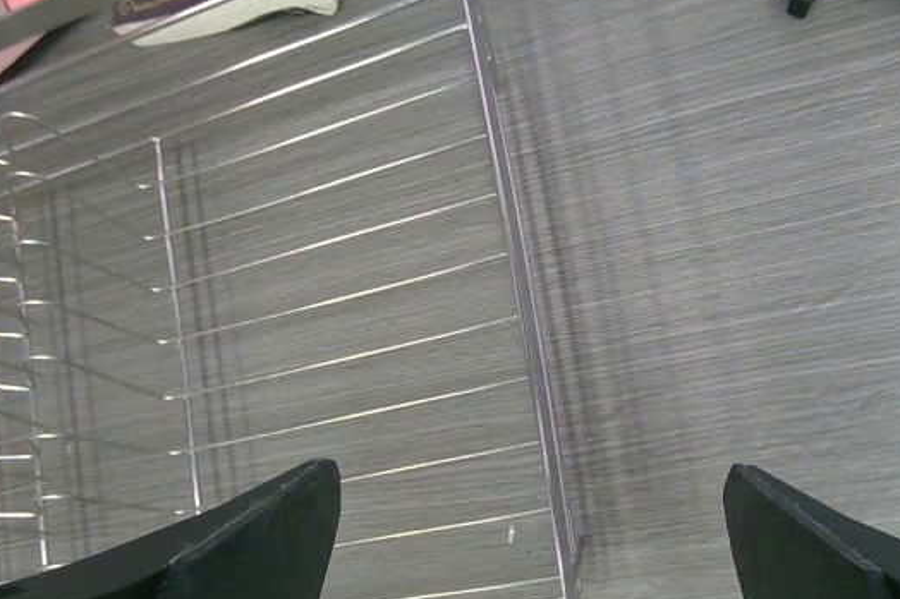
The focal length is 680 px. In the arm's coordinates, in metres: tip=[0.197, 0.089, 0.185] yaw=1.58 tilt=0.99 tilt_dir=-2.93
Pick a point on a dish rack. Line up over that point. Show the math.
Dish rack: pixel (260, 266)
Going straight down, the gripper lands at: (642, 469)
Gap right in the picture ~ -0.213 m
Gap up in the picture ~ 0.111 m
Picture right, in the arm's axes = (cos(yaw), sin(yaw)) = (cos(1.58), sin(1.58)) = (-0.009, 1.000)
Picture up, in the arm's axes = (-sin(yaw), cos(yaw)) = (-1.000, -0.009)
Move = gap right * picture right + gap up * picture up = -0.213 * (-0.009, 1.000) + 0.111 * (-1.000, -0.009) = (-0.109, -0.214) m
Goal = tip + move = (0.197, 0.089) + (-0.109, -0.214) = (0.088, -0.125) m
Length of the move = sqrt((-0.109)**2 + (-0.214)**2) = 0.240 m
Lined up before moving (within 0.02 m)? 0.240 >= 0.02, so no
